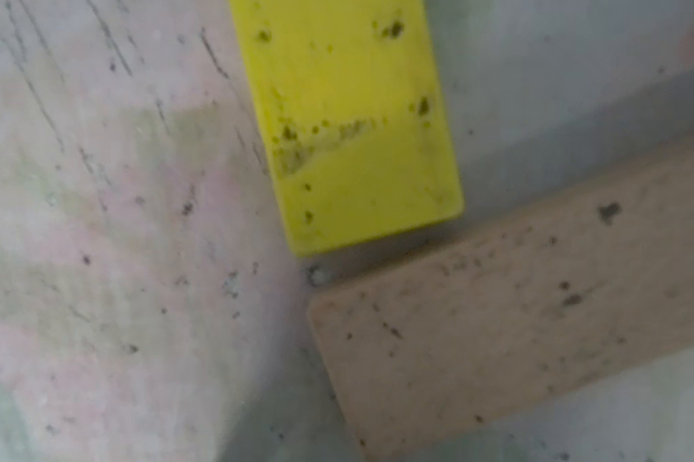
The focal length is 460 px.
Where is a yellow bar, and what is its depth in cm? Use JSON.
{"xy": [330, 36], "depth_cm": 7.1}
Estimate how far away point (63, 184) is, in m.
0.092
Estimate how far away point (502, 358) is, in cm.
7.9
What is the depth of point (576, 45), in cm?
8.1
